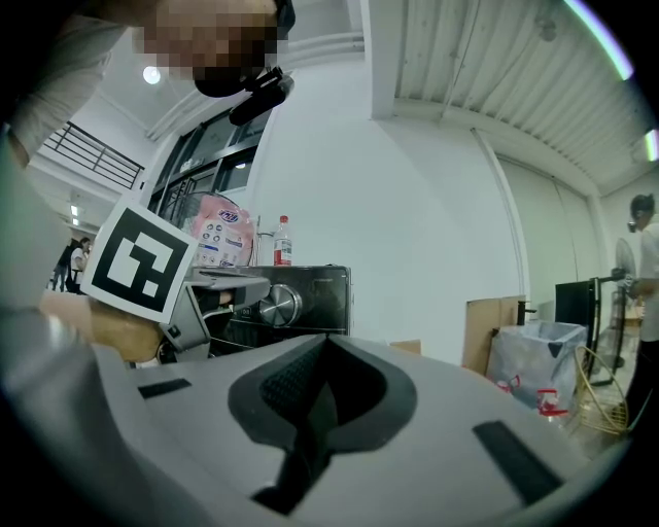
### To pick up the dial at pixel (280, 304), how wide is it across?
roughly 6.8 centimetres

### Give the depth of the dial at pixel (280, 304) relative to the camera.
roughly 21.8 centimetres

